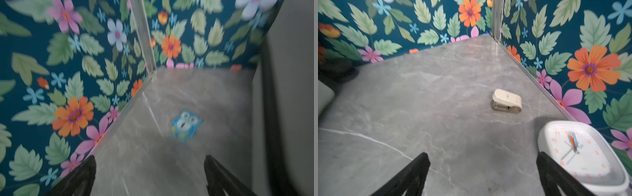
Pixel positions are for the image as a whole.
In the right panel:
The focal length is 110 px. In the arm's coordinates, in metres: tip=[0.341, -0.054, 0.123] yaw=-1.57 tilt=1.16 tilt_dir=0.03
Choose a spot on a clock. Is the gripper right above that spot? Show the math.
Clock: pixel (583, 153)
Where the gripper would land: (485, 173)
Gap right in the image ~ 0.152 m
Gap up in the image ~ 0.019 m
Image right, in the arm's axes = (cos(yaw), sin(yaw)) = (cos(-1.57), sin(-1.57)) = (0.001, -1.000)
Image up, in the arm's axes = (-sin(yaw), cos(yaw)) = (1.000, 0.001)
Move = gap right * image right + gap up * image up = 0.152 * (0.001, -1.000) + 0.019 * (1.000, 0.001) = (0.019, -0.152) m
New position = tip + move = (0.341, -0.054) + (0.019, -0.152) = (0.360, -0.206) m
Distance to move = sqrt(0.019**2 + (-0.152)**2) = 0.153 m
Lined up (within 0.02 m)? 0.153 >= 0.02, so no
